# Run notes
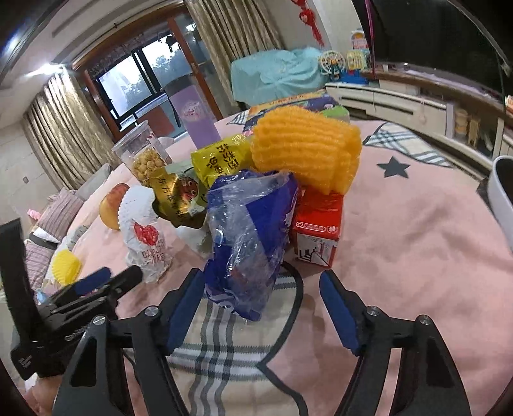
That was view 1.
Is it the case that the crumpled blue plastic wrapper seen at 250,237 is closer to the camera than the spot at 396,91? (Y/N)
Y
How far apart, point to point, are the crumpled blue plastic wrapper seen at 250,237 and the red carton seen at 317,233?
Measured point to point, the crumpled blue plastic wrapper seen at 250,237 and the red carton seen at 317,233 are 4.5 centimetres apart.
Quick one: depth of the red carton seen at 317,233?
The camera is separated from the red carton seen at 317,233 by 12.4 centimetres.
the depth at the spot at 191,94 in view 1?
Relative to the camera, the spot at 191,94 in view 1 sits at a depth of 34.1 centimetres.
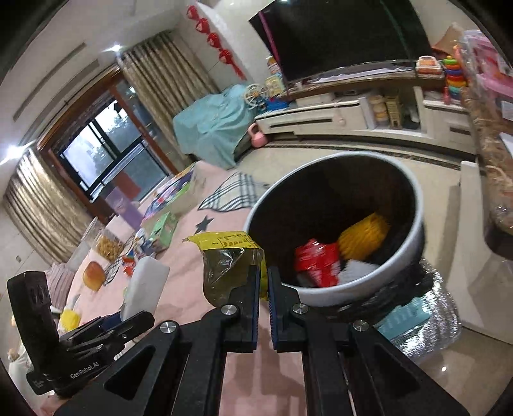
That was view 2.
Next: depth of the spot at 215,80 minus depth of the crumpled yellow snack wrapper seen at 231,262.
The depth gap between the crumpled yellow snack wrapper seen at 231,262 and the farther spot at 215,80 is 209.4 centimetres.
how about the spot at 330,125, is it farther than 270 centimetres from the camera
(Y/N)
N
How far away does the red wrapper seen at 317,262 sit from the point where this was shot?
The camera depth at the red wrapper seen at 317,262 is 26.4 centimetres.
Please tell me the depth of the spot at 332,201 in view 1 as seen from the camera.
The depth of the spot at 332,201 in view 1 is 13.5 centimetres.
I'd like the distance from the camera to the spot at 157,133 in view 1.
The camera depth at the spot at 157,133 in view 1 is 312.3 centimetres.
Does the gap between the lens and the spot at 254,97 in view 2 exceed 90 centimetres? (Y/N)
Y
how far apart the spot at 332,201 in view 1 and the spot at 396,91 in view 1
The distance separating the spot at 332,201 in view 1 and the spot at 396,91 in view 1 is roughly 142.2 centimetres.
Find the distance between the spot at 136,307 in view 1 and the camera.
The distance from the camera to the spot at 136,307 in view 1 is 18.1 centimetres.
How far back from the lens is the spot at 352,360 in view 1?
Looking through the camera, the spot at 352,360 in view 1 is about 9.1 centimetres away.
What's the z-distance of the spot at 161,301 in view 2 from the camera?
The photo places the spot at 161,301 in view 2 at a depth of 26.2 centimetres.
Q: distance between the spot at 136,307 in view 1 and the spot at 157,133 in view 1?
Going straight from the spot at 136,307 in view 1 to the spot at 157,133 in view 1 covers 388.5 centimetres.
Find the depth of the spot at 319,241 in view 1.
Looking through the camera, the spot at 319,241 in view 1 is about 12.8 centimetres away.
